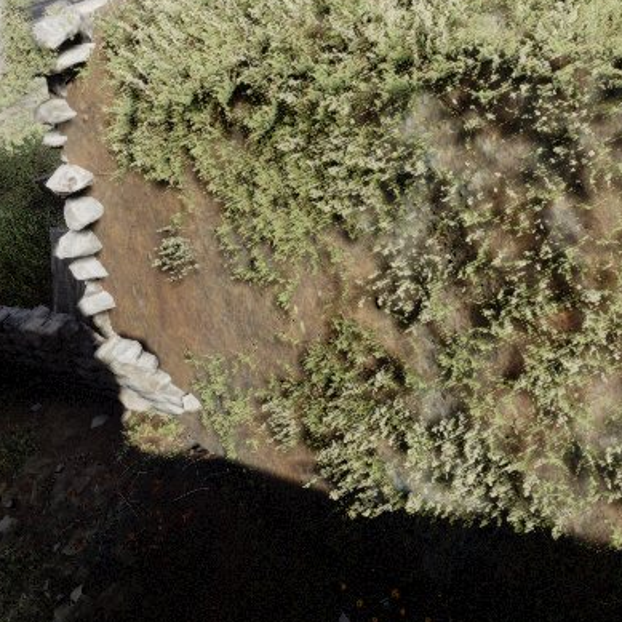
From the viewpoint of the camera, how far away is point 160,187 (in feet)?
12.0

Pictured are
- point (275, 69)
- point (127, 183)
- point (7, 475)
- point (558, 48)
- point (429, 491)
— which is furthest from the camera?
point (7, 475)

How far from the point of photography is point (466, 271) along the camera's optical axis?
2.70m

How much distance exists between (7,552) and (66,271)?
2.87 meters

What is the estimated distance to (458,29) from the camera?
2336 mm

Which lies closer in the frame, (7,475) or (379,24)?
(379,24)

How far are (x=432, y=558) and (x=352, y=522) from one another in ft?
1.63

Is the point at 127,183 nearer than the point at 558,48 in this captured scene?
No

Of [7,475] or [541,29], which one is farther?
[7,475]

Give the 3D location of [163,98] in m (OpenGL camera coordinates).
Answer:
(-0.95, 1.40, -3.29)

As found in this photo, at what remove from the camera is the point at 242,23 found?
2954 millimetres

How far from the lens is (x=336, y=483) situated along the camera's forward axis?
3325mm

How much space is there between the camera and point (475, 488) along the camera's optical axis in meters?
2.84

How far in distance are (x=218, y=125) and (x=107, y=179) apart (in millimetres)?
1258

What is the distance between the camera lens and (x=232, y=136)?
3.21m

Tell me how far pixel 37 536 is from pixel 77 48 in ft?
11.8

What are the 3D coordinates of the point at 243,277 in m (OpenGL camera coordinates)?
(-0.42, 0.23, -3.30)

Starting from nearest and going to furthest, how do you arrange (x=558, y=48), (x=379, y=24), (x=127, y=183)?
(x=558, y=48) < (x=379, y=24) < (x=127, y=183)

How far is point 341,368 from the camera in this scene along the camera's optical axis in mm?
3142

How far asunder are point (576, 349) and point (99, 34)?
356 centimetres

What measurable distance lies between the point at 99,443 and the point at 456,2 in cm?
432

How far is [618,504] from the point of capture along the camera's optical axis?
2.50 meters

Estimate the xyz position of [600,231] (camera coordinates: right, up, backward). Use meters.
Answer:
(1.43, 0.40, -2.39)
